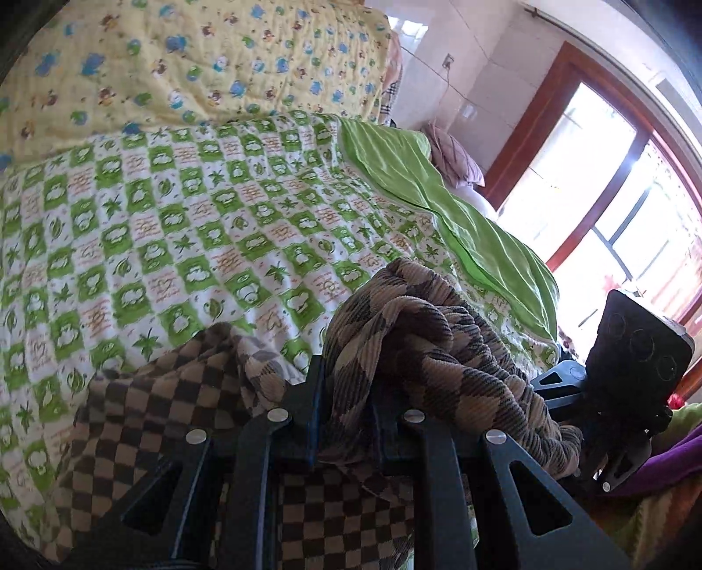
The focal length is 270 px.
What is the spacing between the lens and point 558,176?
137.2cm

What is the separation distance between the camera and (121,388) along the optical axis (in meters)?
0.13

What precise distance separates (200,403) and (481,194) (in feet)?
6.99

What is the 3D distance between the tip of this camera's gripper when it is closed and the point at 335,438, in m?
0.04

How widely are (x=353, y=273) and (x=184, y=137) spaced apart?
1.085 feet

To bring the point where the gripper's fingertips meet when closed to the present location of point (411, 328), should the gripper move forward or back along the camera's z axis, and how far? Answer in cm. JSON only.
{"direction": "back", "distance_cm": 2.7}

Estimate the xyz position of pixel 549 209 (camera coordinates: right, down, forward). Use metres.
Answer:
(1.549, -0.647, 1.553)

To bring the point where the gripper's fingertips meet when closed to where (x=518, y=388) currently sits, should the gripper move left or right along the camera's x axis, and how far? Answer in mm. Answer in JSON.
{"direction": "right", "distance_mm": 82}

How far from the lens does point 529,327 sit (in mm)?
394

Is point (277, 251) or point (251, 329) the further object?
point (277, 251)

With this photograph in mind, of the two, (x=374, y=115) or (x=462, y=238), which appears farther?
(x=374, y=115)

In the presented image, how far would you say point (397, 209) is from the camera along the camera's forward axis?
46.2 centimetres

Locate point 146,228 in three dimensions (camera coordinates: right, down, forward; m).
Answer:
(-0.237, -0.079, 0.253)

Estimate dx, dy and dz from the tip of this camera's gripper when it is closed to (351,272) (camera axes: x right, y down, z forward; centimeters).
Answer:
(0.8, -6.3, 20.0)

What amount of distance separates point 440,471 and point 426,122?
1.74m

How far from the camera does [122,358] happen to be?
6.59 inches

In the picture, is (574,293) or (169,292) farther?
(574,293)

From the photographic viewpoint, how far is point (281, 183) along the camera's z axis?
1.313 feet

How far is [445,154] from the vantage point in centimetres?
133.1

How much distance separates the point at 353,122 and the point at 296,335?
0.53 meters

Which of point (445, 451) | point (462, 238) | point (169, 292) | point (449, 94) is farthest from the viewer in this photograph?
point (449, 94)

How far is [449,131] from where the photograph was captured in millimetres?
1604

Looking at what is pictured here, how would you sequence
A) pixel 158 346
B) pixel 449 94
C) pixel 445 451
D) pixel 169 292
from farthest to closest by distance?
pixel 449 94
pixel 169 292
pixel 158 346
pixel 445 451

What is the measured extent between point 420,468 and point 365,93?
0.79 metres

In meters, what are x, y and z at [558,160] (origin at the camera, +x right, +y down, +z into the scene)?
(1.538, -0.972, 1.313)

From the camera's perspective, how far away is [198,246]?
280 millimetres
